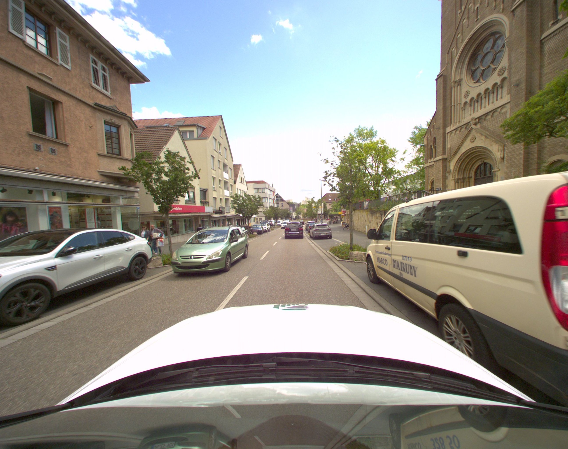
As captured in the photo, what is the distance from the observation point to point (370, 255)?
204 inches

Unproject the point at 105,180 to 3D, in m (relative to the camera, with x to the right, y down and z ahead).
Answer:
(-9.07, -2.08, 10.56)

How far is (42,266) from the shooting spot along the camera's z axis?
3.90 m

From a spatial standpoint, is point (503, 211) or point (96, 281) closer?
point (503, 211)

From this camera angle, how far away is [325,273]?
21.1 feet

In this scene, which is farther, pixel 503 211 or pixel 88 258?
pixel 88 258

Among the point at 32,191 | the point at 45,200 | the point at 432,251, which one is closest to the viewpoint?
the point at 432,251

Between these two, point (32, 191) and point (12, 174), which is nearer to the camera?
point (12, 174)

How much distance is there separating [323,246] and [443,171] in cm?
1552

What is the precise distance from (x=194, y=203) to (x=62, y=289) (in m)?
19.5

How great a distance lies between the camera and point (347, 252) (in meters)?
9.13

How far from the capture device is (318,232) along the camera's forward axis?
19.2m

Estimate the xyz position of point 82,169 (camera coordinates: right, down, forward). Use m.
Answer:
(-9.10, -2.34, 9.43)

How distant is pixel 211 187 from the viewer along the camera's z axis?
27.6 meters

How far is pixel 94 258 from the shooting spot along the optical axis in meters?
4.89

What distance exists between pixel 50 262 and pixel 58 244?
5.61 feet

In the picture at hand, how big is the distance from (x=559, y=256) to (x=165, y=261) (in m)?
10.0

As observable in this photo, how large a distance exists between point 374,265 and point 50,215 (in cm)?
1165

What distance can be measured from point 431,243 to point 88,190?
13.1 meters

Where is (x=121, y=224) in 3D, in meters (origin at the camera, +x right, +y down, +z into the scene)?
(-9.18, 0.05, 11.69)

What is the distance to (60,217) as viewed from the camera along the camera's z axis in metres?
8.91

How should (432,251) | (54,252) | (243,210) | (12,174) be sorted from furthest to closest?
(243,210) → (12,174) → (54,252) → (432,251)

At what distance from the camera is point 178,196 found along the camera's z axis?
32.6ft
